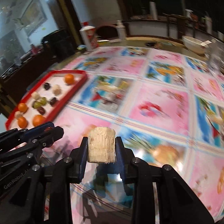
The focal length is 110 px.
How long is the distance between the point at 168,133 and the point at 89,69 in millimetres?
337

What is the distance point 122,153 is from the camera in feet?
0.290

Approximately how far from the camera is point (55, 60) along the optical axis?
1.885 feet

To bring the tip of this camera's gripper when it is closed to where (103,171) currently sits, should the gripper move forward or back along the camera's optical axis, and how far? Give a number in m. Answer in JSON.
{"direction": "forward", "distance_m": 0.021}

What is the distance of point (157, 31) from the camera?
103.1cm

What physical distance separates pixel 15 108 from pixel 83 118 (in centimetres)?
29.1

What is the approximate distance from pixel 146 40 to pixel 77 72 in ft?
1.725

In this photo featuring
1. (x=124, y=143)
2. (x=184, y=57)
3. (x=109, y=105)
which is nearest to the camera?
(x=124, y=143)

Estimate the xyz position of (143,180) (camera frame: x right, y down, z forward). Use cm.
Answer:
(2.2, 4.4, 5.6)

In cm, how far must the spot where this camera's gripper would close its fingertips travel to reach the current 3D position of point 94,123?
8.9

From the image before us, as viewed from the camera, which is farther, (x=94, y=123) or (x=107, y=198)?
(x=94, y=123)

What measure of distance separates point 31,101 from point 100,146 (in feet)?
1.205

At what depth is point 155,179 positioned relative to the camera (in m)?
0.064

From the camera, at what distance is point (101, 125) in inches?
8.12

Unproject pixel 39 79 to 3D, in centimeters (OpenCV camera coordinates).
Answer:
(-35.6, -16.7, 42.2)

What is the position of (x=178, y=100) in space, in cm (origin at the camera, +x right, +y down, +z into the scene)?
(15.6, -2.8, 21.1)

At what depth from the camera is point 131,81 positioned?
0.279m

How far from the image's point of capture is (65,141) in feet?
0.637

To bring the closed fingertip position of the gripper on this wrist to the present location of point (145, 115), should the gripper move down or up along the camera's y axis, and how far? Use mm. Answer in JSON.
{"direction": "up", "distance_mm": 31}

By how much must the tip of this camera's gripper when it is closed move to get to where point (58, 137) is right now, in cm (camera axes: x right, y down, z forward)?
(-6.1, -0.2, 0.0)

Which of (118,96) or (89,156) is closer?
(89,156)

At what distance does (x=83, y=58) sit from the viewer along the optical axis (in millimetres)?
473

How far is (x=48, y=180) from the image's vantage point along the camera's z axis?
5.7cm

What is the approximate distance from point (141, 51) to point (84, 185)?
0.507m

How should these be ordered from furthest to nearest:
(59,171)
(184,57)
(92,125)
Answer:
(184,57)
(92,125)
(59,171)

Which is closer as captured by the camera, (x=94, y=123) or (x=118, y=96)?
(x=94, y=123)

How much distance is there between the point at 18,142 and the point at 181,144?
26.5cm
